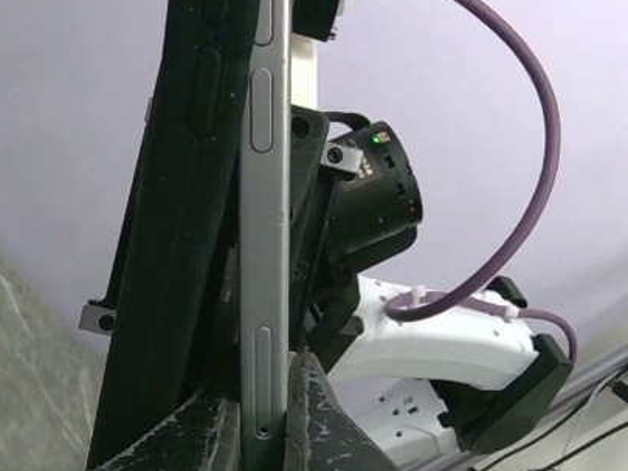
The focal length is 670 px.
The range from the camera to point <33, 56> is 0.735 m.
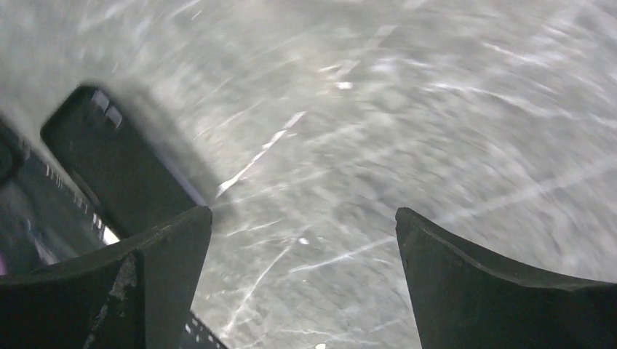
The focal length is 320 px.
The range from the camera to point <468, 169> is 0.267 m.
